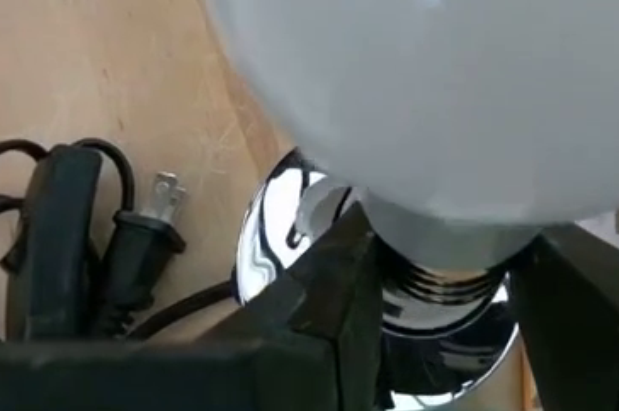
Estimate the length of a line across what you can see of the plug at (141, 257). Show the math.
Real size ≈ 1.8 cm
Edges: (108, 248), (167, 264)
Size in pixels = √((167 - 108)² + (264 - 248)²) = 61 px
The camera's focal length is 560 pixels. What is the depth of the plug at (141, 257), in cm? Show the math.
Distance = focal length × real size / size in pixels = 560 × 1.8 / 61 = 16.5 cm
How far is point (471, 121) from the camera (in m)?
0.05
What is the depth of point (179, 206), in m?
0.19
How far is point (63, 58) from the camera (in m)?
0.20
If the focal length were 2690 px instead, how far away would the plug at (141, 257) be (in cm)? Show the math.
Distance = focal length × real size / size in pixels = 2690 × 1.8 / 61 = 79.4 cm
